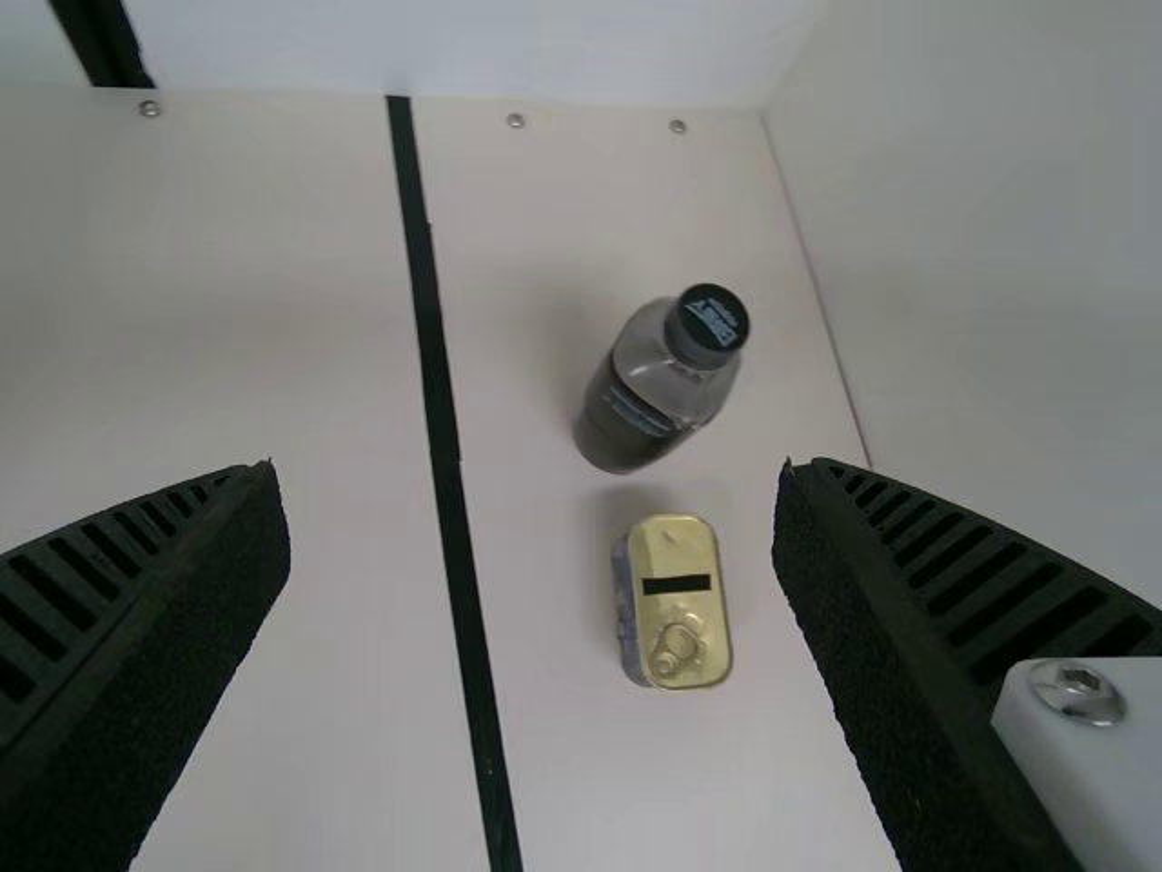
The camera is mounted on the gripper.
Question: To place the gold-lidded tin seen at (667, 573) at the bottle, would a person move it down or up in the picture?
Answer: up

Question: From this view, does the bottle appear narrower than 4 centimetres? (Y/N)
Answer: N

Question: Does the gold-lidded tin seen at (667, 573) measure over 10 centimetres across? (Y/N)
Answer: N

